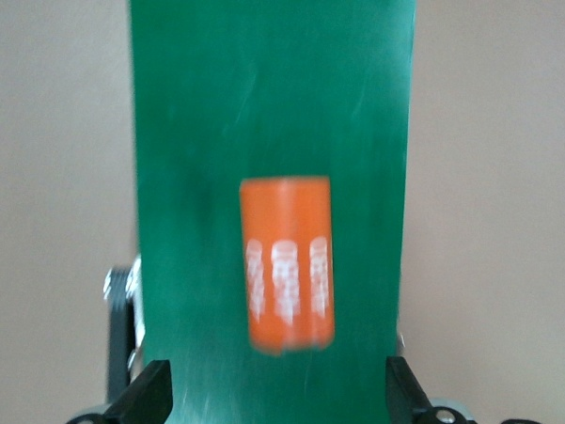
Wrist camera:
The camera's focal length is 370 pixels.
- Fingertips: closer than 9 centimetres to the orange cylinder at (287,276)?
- yes
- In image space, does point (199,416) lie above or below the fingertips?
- below
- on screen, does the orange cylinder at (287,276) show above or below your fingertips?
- above
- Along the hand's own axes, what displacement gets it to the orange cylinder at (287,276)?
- right: 0.2 centimetres, up: 3.8 centimetres, forward: 1.5 centimetres
